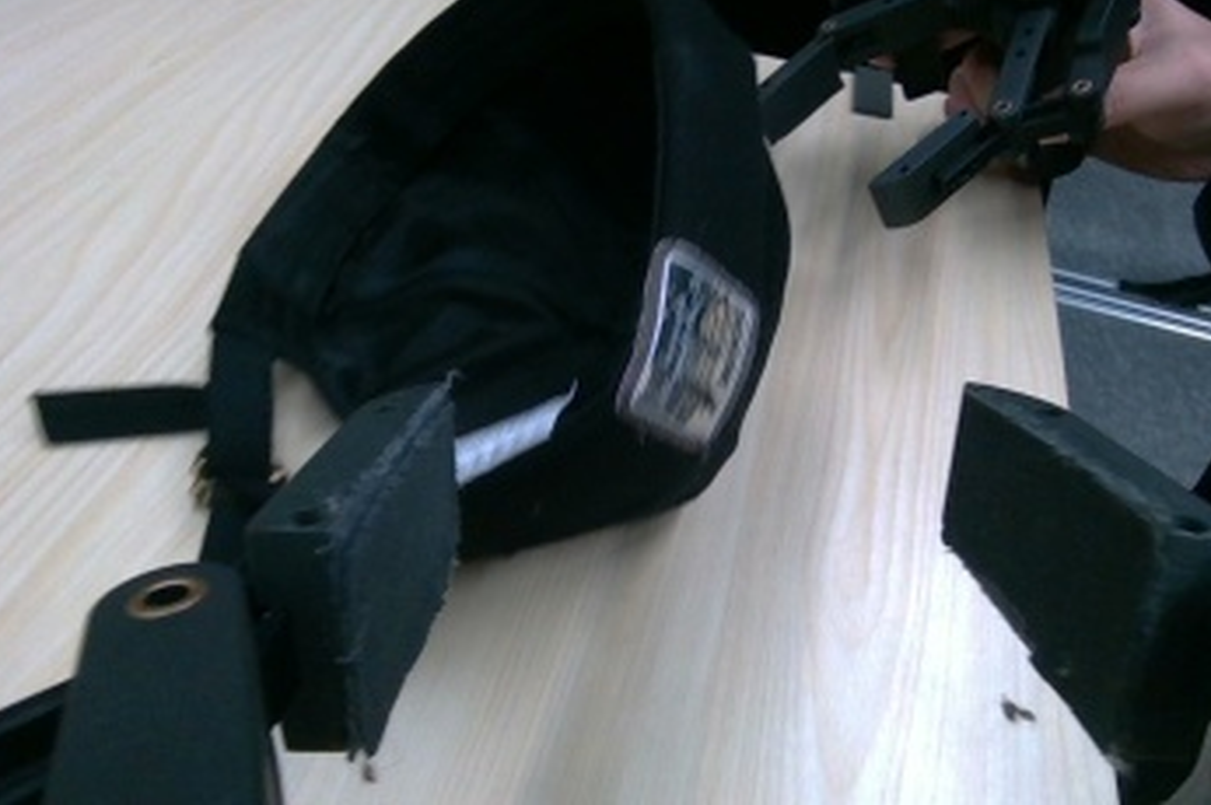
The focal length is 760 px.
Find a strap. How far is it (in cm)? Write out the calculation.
Pixel: (124, 414)
Endpoints: (41, 418), (205, 406)
Span in pixels = sqrt((205 - 41)^2 + (418 - 406)^2) = 164 px
Real span ≈ 4.8 cm
Distance = focal length * real span / span in pixels = 760 * 4.8 / 164 = 22.2 cm
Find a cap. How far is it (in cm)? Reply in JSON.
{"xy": [561, 229], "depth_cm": 25.5}
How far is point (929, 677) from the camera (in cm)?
20.4
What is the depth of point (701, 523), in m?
0.228
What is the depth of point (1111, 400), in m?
1.174
